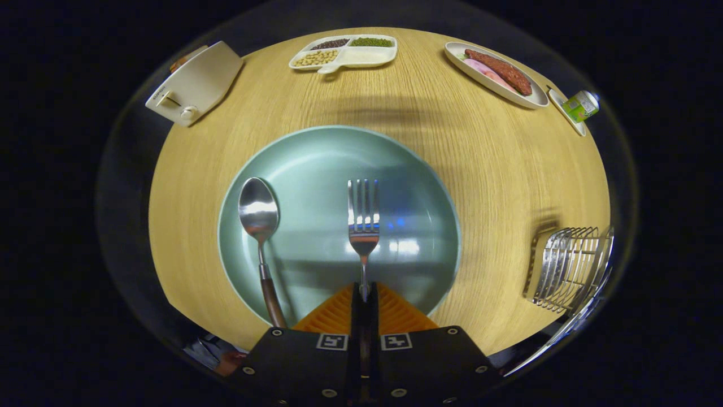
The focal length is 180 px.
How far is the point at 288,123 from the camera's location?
184 mm

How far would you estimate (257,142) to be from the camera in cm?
18.4

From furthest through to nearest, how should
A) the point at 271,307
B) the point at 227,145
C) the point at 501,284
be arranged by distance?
the point at 227,145
the point at 501,284
the point at 271,307

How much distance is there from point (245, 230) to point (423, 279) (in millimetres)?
175

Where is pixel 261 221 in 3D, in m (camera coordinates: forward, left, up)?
(0.158, 0.100, -0.012)

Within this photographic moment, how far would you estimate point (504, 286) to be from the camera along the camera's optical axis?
0.492 feet

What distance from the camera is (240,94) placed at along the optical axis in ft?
0.66

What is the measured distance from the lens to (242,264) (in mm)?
153

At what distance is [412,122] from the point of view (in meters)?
0.17

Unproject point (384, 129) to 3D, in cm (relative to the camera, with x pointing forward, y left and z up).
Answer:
(17.5, -1.9, 9.6)

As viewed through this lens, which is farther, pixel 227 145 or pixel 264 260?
pixel 227 145

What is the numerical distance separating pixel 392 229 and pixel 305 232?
0.08 m

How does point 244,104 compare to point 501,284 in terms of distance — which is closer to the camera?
point 501,284

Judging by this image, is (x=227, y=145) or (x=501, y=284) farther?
(x=227, y=145)

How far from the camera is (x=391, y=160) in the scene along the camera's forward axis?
0.504ft

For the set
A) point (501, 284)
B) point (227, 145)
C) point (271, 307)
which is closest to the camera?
point (271, 307)

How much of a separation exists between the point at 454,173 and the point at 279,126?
0.21 metres

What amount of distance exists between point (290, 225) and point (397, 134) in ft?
0.49

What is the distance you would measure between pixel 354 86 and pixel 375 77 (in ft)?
0.12

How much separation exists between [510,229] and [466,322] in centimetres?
13.2

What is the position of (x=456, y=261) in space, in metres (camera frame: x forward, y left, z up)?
(0.127, -0.071, -0.045)

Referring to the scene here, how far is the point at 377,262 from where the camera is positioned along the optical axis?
0.16 metres

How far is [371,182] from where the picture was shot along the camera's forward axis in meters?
0.16
